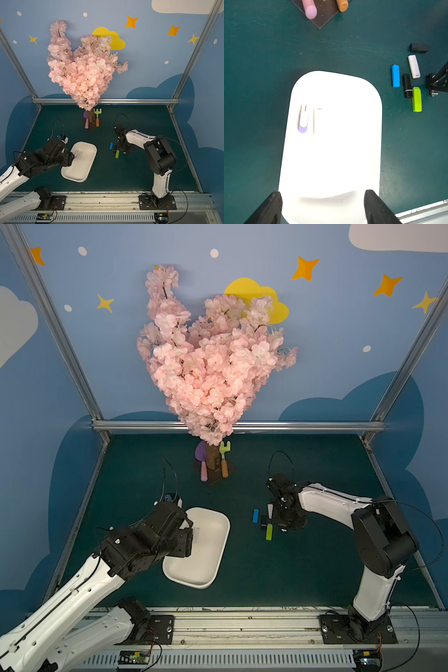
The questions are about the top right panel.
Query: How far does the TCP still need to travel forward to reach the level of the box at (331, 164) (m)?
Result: 0.133 m
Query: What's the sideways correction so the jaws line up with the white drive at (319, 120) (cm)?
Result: left 1.1 cm
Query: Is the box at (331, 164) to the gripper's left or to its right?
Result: right
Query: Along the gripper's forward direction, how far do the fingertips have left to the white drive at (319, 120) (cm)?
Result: 17.7 cm
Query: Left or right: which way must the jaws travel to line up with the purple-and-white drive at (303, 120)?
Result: left
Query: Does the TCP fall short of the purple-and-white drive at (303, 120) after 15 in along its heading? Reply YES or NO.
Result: NO
